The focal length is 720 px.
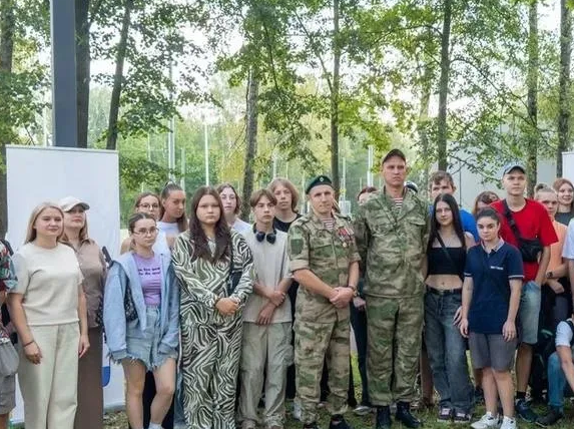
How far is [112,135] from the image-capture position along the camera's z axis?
499 inches

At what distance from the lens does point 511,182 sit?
5662 millimetres

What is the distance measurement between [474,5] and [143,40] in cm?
693

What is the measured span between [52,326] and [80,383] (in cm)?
69

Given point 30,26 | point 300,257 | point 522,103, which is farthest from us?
point 522,103

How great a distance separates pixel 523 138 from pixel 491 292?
11672mm

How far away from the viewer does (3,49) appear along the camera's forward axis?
1308 centimetres

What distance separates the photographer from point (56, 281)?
15.5ft

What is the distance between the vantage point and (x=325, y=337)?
529 cm

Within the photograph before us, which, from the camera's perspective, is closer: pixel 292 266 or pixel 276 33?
pixel 292 266

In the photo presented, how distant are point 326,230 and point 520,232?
1.65 metres

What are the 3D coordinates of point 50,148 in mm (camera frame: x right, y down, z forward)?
(-1763, -491, 5631)

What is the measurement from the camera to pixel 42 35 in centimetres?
1211

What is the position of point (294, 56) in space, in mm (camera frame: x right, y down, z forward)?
(185, -3520, 16213)

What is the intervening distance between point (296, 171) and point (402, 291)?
53.9m

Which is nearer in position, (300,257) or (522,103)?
(300,257)

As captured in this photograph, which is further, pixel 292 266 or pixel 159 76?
pixel 159 76

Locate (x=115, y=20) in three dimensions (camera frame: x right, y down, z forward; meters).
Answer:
(-2.93, -3.35, 12.89)

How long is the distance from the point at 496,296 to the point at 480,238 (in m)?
0.46

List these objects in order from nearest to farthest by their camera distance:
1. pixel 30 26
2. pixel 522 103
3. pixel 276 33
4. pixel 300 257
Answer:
pixel 300 257 < pixel 30 26 < pixel 276 33 < pixel 522 103

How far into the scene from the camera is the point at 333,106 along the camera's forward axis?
1661 cm

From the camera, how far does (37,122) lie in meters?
11.8

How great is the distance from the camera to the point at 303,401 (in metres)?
5.22
